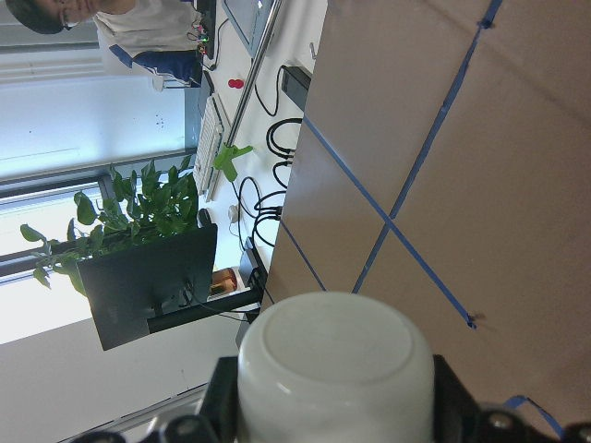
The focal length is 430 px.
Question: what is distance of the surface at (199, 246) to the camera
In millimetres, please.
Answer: ~1051 mm

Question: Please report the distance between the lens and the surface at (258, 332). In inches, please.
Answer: ~4.9 in

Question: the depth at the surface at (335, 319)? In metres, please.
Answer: ~0.129 m

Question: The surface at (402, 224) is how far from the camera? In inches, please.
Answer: ~20.9 in

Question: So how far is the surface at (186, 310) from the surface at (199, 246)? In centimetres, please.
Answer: ~20.6 cm

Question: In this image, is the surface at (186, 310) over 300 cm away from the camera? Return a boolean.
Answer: False

